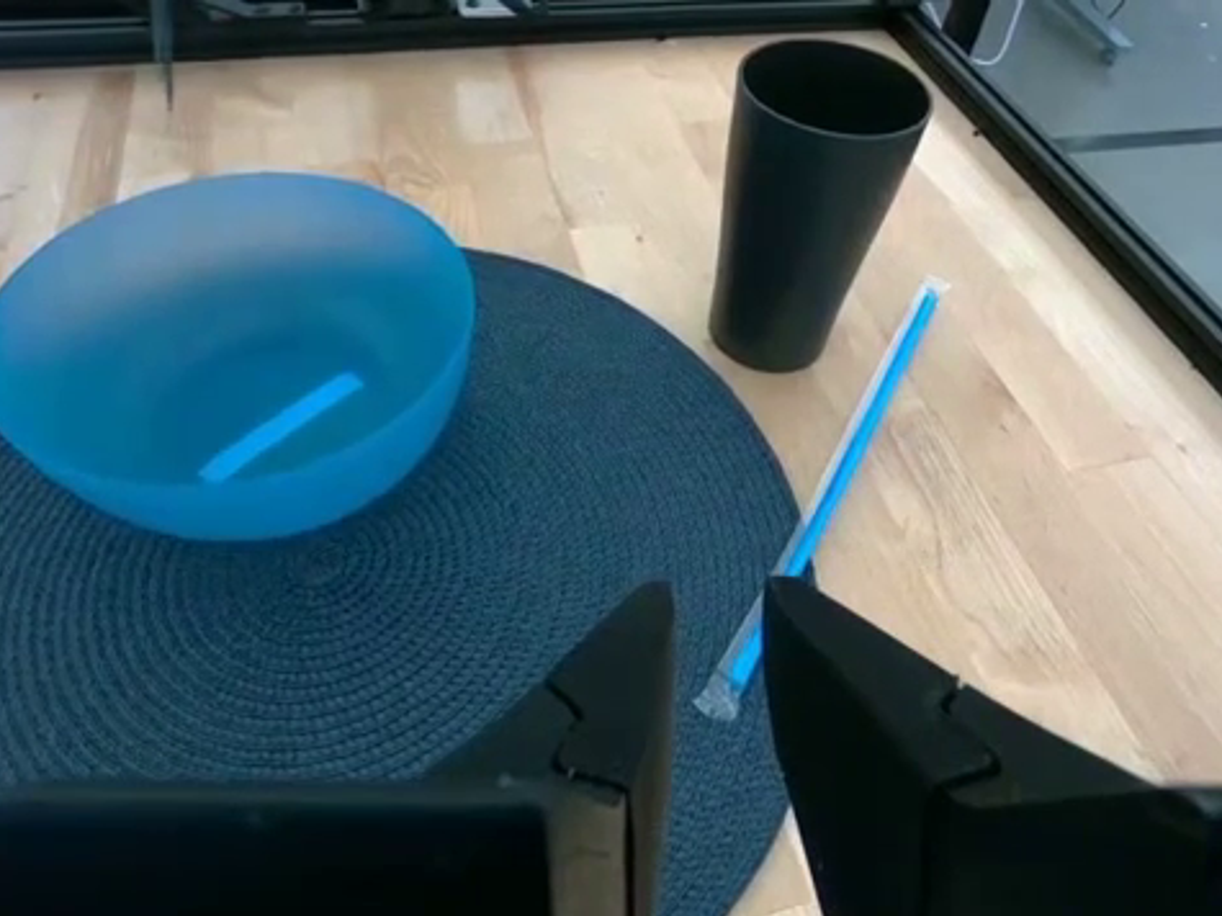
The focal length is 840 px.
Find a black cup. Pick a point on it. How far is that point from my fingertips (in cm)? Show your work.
Where the fingertips would meet: pixel (713, 610), depth ~ 10.9 cm
Black cup: pixel (832, 104), depth ~ 35.6 cm
Forward = object depth - fingertip depth = 35.6 - 10.9 = 24.7 cm
Right of the fingertips ~ 7.5 cm
Down from the fingertips ~ -17.4 cm
Total distance = sqrt(forward**2 + right**2 + down**2) = sqrt(24.7**2 + 7.5**2 + (-17.4)**2) = 31.1 cm
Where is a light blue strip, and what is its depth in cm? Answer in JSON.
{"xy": [335, 389], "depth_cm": 36.8}
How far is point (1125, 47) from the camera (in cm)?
252.2
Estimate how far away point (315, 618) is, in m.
0.302
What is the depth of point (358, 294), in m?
0.369
